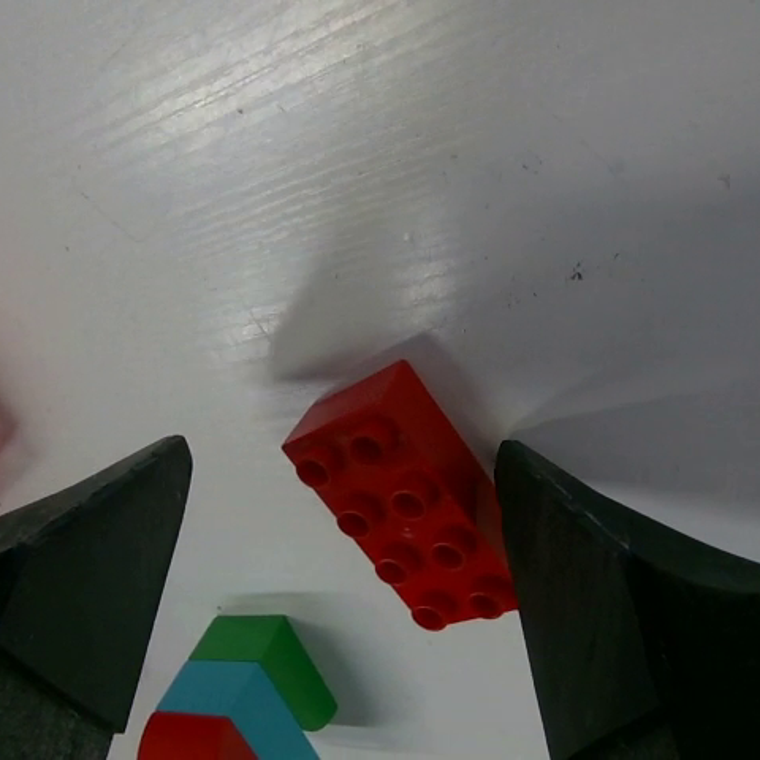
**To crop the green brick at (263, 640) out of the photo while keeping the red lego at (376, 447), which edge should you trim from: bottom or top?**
bottom

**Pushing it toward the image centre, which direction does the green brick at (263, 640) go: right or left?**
right

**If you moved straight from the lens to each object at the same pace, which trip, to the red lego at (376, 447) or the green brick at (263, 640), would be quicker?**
the red lego

